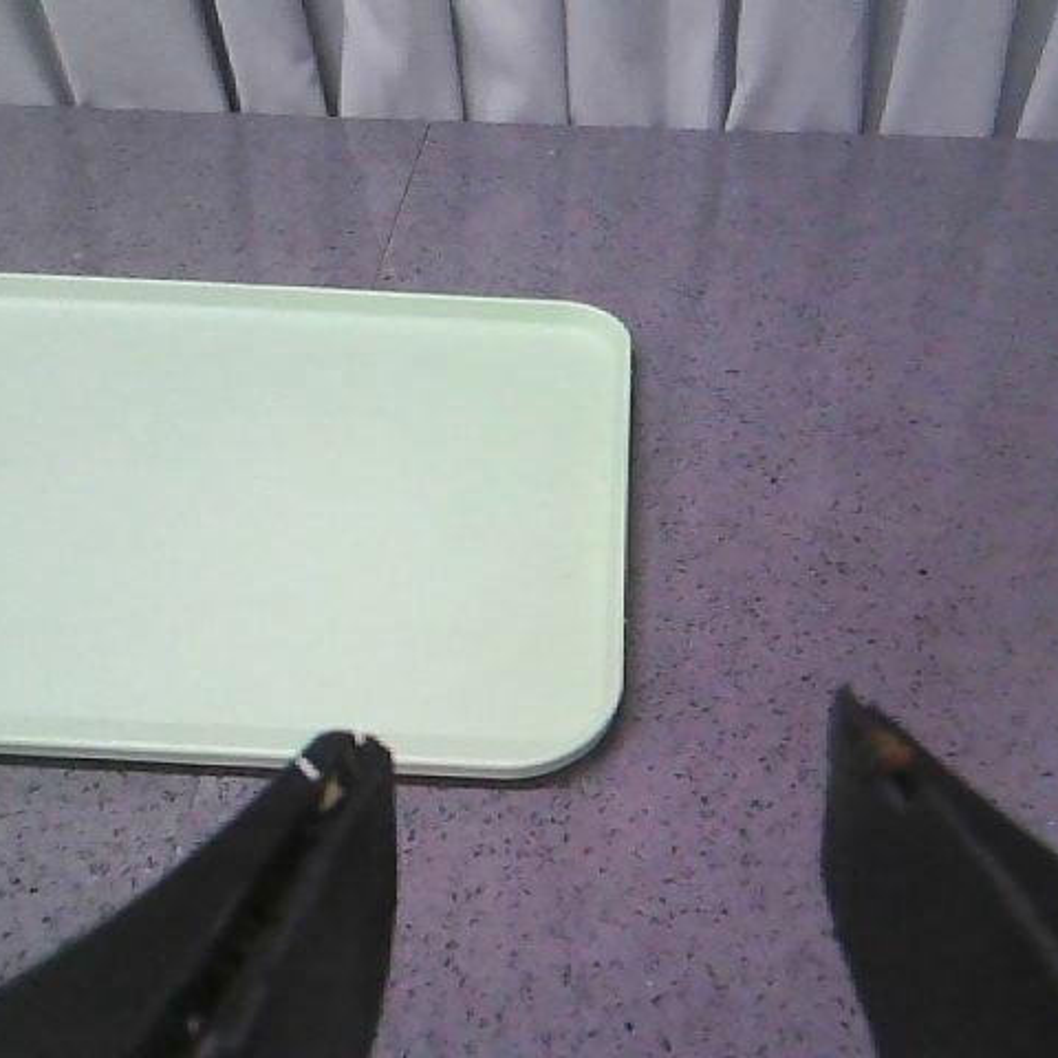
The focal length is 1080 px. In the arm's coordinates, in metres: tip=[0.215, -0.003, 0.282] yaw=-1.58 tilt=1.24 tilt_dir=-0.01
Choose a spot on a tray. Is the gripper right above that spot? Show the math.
Tray: pixel (203, 523)
Spot straight below the gripper: below the image
Offset right in the image ≈ -0.145 m
Offset up in the image ≈ 0.234 m
Image right, in the arm's axes = (cos(yaw), sin(yaw)) = (cos(-1.58), sin(-1.58)) = (-0.009, -1.000)
Image up, in the arm's axes = (-sin(yaw), cos(yaw)) = (1.000, -0.009)
Move = offset right × image right + offset up × image up = -0.145 × (-0.009, -1.000) + 0.234 × (1.000, -0.009) = (0.235, 0.143) m
New position = tip + move = (0.215, -0.003) + (0.235, 0.143) = (0.450, 0.140) m
Distance to move = √(0.235² + 0.143²) = 0.275 m
Lined up (within 0.02 m)? 0.275 ≥ 0.02, so no
